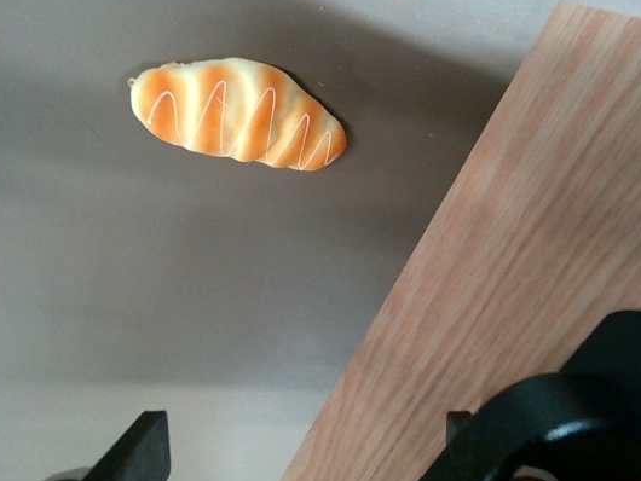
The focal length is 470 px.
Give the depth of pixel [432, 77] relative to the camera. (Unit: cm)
Pixel [432, 77] sits about 33.6 cm away.
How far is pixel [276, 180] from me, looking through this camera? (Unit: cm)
That's 35.0 cm.
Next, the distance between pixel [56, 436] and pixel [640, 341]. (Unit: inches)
Close to 19.1 in.
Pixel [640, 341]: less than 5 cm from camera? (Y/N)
N
